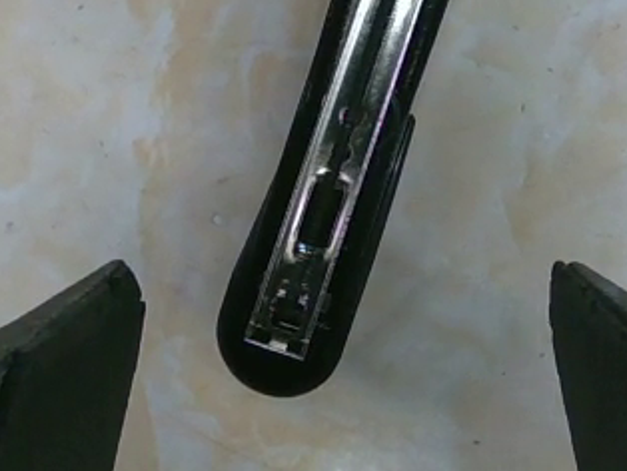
Looking through the camera, the spot at (350, 128) is about 6.2 inches away.
The depth of the spot at (584, 250) is 6.9 inches.
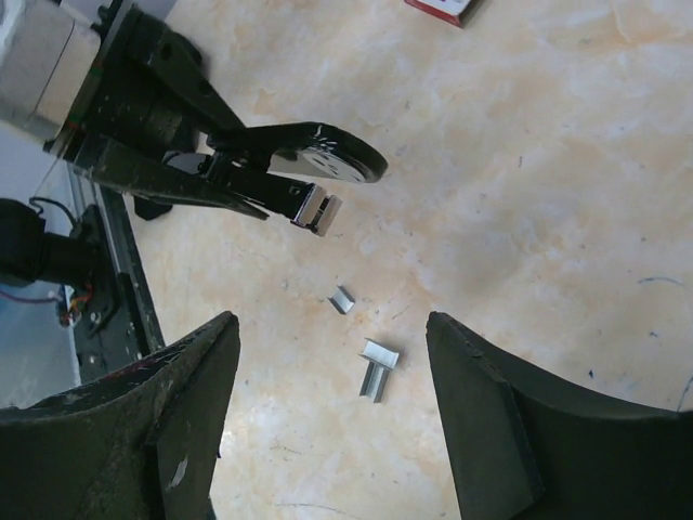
Looking through the camera, the spot at (290, 282) is about 14.2 inches away.
The depth of the spot at (253, 378) is 14.2 inches.
